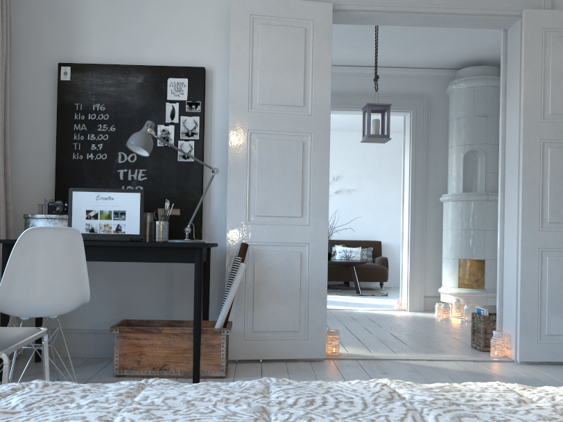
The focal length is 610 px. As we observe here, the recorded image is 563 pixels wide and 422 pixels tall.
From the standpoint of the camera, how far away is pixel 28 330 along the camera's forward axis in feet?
6.74

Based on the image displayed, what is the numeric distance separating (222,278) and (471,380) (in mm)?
1664

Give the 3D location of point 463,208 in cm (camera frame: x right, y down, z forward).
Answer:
(196, -3, 664)

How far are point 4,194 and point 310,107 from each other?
197 centimetres

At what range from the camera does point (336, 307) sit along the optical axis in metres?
7.29

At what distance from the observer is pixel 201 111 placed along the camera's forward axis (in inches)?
159

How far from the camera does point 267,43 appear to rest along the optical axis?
399 centimetres

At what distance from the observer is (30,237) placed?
8.84 feet

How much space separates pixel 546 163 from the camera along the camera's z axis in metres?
4.09

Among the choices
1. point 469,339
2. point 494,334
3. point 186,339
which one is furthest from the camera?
point 469,339

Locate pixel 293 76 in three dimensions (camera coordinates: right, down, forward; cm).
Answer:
(8, -87, 402)

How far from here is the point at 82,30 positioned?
4.09 metres

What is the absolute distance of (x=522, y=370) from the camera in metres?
3.83

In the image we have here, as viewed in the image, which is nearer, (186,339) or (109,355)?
(186,339)

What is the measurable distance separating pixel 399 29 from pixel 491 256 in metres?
2.55

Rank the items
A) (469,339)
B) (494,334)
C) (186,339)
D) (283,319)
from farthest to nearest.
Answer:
(469,339), (494,334), (283,319), (186,339)

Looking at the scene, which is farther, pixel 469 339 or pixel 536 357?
pixel 469 339

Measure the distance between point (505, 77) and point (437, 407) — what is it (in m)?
4.29

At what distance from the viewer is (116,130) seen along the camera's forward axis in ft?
13.2

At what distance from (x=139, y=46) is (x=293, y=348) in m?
2.22

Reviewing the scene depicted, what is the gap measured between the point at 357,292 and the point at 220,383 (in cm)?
877

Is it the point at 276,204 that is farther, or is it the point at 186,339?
the point at 276,204

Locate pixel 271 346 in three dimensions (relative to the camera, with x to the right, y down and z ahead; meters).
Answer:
(-0.06, 0.87, 3.90)
